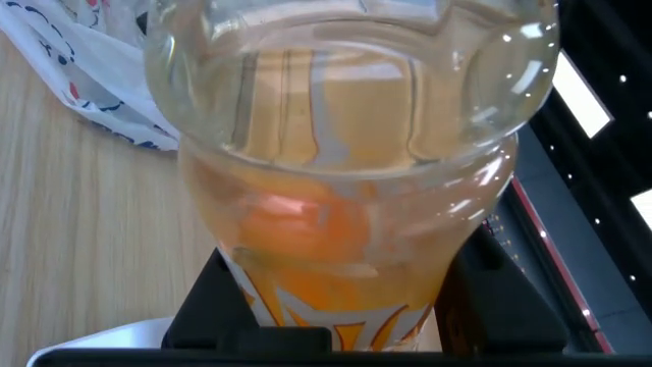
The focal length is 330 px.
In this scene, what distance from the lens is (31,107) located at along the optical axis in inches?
7.91

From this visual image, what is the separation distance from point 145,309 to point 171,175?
12.0 cm

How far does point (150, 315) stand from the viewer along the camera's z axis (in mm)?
233

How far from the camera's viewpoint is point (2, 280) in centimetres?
16.2

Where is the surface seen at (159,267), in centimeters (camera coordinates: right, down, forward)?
(-12.9, 6.6, 25.7)

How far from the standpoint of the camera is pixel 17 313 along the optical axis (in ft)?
0.53

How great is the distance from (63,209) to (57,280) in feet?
0.14

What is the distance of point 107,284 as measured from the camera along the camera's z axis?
8.32 inches

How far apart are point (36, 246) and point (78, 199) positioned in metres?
0.04

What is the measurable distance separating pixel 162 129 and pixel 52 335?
0.525 ft

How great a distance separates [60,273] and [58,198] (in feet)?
0.15

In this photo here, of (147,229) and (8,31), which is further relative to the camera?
(147,229)

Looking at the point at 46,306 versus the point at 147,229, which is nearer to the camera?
the point at 46,306

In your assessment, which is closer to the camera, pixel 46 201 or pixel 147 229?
pixel 46 201

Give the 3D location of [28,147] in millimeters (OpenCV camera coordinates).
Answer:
(-176, -22, 194)

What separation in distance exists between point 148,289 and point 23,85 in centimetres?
15.3

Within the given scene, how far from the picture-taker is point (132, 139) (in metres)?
0.26

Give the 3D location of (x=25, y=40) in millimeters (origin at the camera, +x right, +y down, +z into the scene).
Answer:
(-179, -86, 196)

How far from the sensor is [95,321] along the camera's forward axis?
0.644 feet

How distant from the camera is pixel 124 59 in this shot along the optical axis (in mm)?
233

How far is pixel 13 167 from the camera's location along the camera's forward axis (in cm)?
18.5
